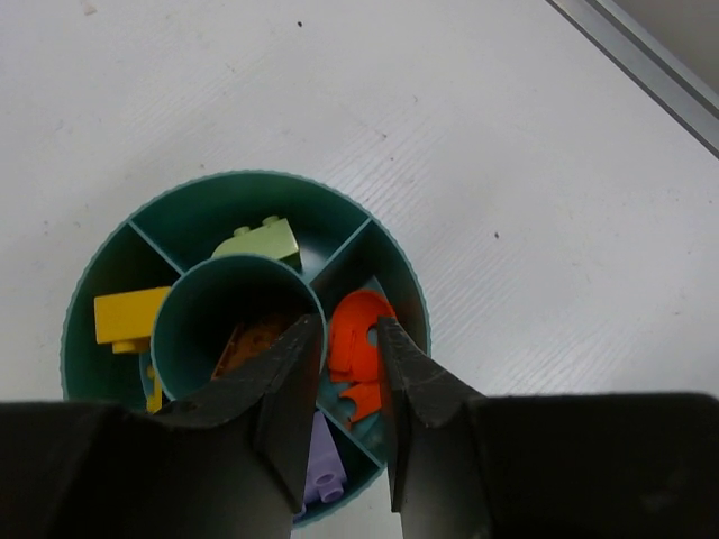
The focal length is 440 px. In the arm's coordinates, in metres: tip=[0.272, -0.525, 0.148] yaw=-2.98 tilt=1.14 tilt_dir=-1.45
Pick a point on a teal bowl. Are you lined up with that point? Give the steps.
Teal bowl: pixel (328, 224)
Going straight down, the gripper lands at: (337, 346)
Error right in the picture ≈ -0.005 m
Error up in the picture ≈ 0.063 m
Picture right, in the arm's axes = (cos(yaw), sin(yaw)) = (cos(-2.98), sin(-2.98)) = (-0.987, -0.161)
Picture up, in the arm's axes = (-sin(yaw), cos(yaw)) = (0.161, -0.987)
Move = error right * picture right + error up * picture up = -0.005 * (-0.987, -0.161) + 0.063 * (0.161, -0.987) = (0.015, -0.061) m
Goal = tip + move = (0.272, -0.525) + (0.015, -0.061) = (0.287, -0.586) m
Length of the move = sqrt(0.015^2 + (-0.061)^2) = 0.063 m
Lined up (within 0.02 m)? 0.063 >= 0.02, so no
